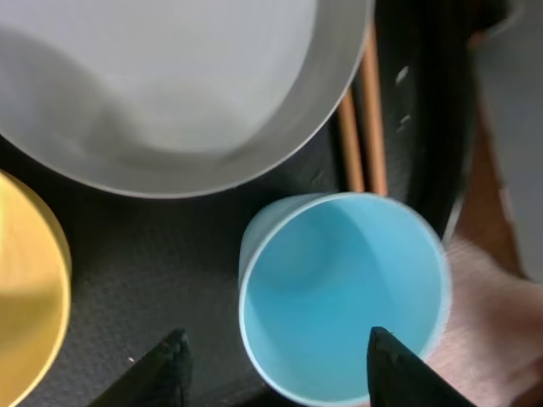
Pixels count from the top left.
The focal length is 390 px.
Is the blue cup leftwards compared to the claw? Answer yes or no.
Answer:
no
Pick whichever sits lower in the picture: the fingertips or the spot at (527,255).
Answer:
the fingertips
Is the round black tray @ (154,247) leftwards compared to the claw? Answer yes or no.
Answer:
yes
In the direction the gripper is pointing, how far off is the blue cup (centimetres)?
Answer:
9.2
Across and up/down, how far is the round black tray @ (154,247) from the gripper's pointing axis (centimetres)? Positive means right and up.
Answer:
[-6.5, -3.0]
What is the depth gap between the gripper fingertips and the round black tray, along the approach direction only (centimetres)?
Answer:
9.8
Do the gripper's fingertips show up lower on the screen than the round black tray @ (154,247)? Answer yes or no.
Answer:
yes
